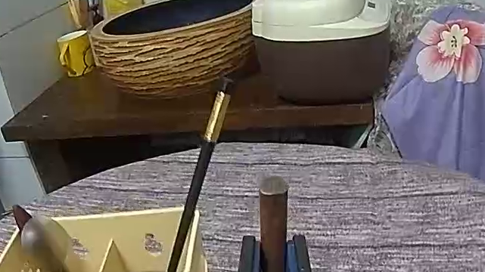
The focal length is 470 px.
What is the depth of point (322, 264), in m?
0.458
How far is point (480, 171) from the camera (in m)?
0.737
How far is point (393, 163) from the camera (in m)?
0.592
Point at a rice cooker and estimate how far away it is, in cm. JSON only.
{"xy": [318, 34], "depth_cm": 71.7}
